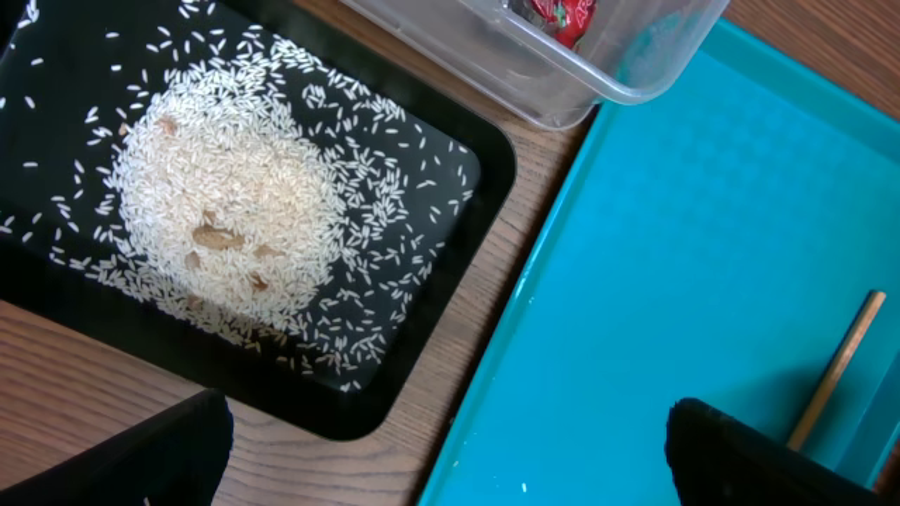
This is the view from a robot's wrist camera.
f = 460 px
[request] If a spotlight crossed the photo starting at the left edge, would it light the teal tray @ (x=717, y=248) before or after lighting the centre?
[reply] After
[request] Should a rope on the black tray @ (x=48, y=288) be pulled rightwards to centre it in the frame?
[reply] Yes
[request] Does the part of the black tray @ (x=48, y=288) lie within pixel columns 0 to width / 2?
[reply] Yes
